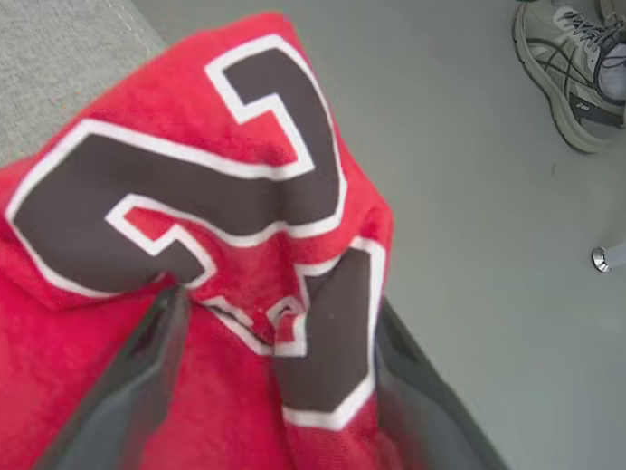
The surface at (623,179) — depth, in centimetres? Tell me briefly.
The range from the camera to the surface at (623,179) is 79.4 cm.
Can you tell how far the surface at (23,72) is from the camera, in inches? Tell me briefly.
The z-distance from the camera to the surface at (23,72) is 6.1 in.
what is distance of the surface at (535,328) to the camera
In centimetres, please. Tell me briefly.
In this image, the depth of the surface at (535,328) is roughly 69.4 cm.
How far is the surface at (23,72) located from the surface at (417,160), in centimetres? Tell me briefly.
A string stretched from the surface at (23,72) to the surface at (417,160) would measure 62.5 cm.
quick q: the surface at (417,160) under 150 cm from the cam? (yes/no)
Yes.
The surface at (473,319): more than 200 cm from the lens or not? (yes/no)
No.
